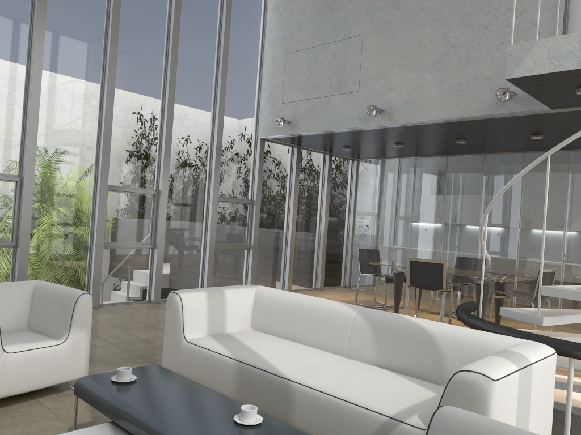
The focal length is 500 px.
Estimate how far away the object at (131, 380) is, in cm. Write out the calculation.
Edge pixels: (111, 379), (137, 378)
Real size ≈ 14.1 cm
Size in the image = √((137 − 111)² + (379 − 378)²) = 26 px
Distance from the camera = focal length × real size / size in the image = 500 × 14.1 / 26 = 271.2 cm
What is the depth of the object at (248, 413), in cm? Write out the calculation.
Edge pixels: (248, 404), (248, 423)
Real size ≈ 8.7 cm
Size in the image = 423 − 404 = 19 px
Distance from the camera = focal length × real size / size in the image = 500 × 8.7 / 19 = 228.9 cm
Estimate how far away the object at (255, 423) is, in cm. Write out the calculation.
Edge pixels: (233, 419), (262, 420)
Real size ≈ 13.3 cm
Size in the image = √((262 − 233)² + (420 − 419)²) = 29 px
Distance from the camera = focal length × real size / size in the image = 500 × 13.3 / 29 = 229.3 cm
